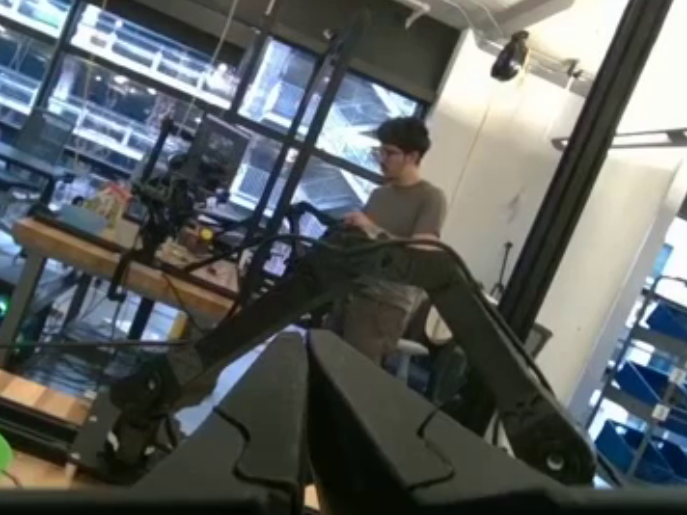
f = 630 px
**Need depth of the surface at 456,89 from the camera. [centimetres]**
Its depth is about 447.2 centimetres.

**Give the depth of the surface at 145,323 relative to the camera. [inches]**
Its depth is about 115.2 inches.

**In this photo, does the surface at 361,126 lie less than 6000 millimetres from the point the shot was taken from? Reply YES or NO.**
YES.

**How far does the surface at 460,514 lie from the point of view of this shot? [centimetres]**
About 5.2 centimetres.

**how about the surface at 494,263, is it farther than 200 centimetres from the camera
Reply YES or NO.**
YES.

